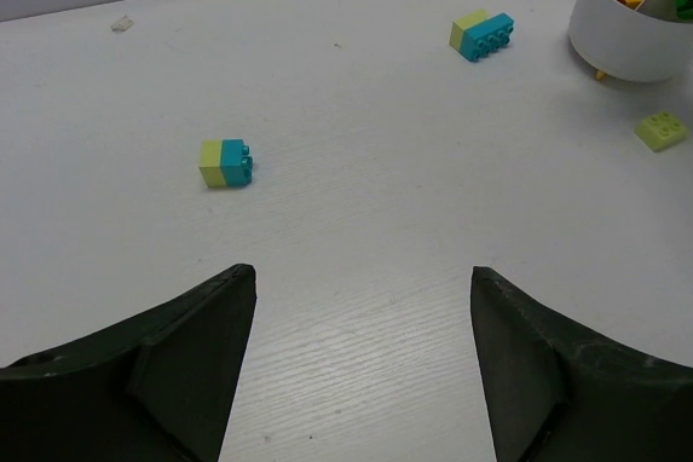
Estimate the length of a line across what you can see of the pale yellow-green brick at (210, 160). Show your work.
Physical span ~ 4.4 cm
Opposite edges: (209, 140), (213, 187)
Span in the image = sqrt((213 - 209)**2 + (187 - 140)**2) = 47 px
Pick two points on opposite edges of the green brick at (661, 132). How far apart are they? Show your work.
Physical span ~ 3.7 cm
Opposite edges: (653, 115), (669, 147)
Span in the image = sqrt((669 - 653)**2 + (147 - 115)**2) = 36 px
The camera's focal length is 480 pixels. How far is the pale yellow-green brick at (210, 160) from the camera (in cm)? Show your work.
Distance from the camera = focal length * physical span / span in the image = 480 * 4.4 / 47 = 44.9 cm
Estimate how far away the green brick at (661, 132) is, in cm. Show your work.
Distance from the camera = focal length * physical span / span in the image = 480 * 3.7 / 36 = 49.3 cm
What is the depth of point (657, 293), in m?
0.415
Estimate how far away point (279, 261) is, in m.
0.420
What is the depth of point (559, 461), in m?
0.075
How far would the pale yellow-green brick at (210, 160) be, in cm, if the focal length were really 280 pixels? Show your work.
Distance from the camera = focal length * physical span / span in the image = 280 * 4.4 / 47 = 26.2 cm
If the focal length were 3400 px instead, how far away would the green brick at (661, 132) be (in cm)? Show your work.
Distance from the camera = focal length * physical span / span in the image = 3400 * 3.7 / 36 = 349.4 cm
